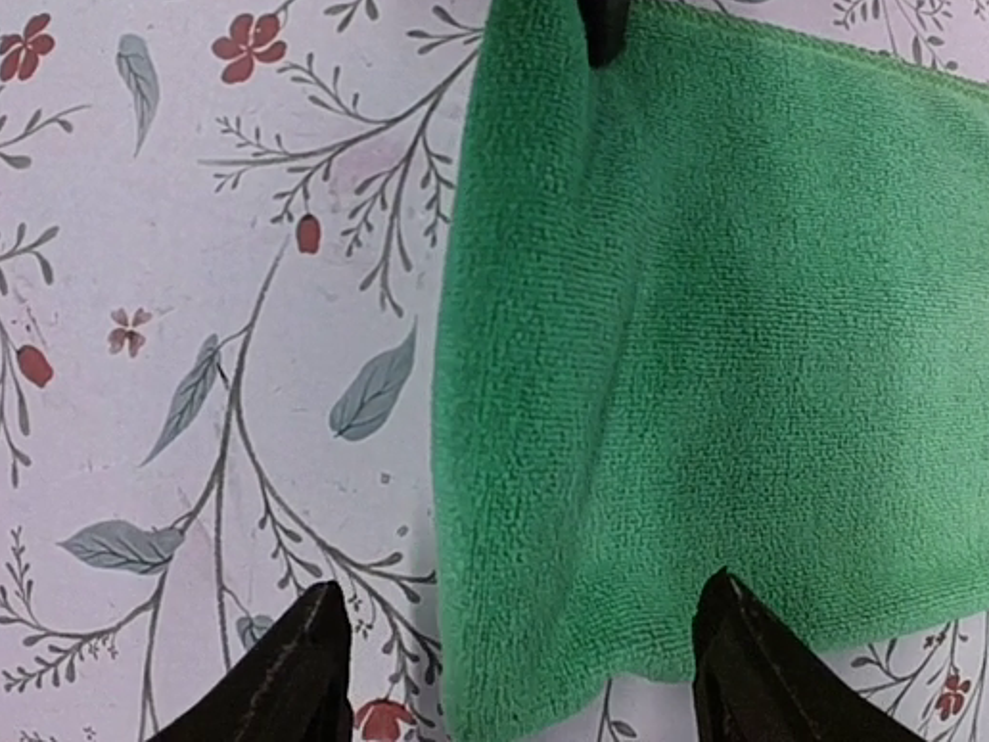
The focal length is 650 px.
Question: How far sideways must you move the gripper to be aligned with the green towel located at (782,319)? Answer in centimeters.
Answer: The horizontal offset in the image from the tool tip to the green towel located at (782,319) is 6.0 centimeters to the right.

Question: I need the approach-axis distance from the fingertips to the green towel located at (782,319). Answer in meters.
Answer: The fingertips would draw level with the green towel located at (782,319) after a forward move of 0.060 meters.

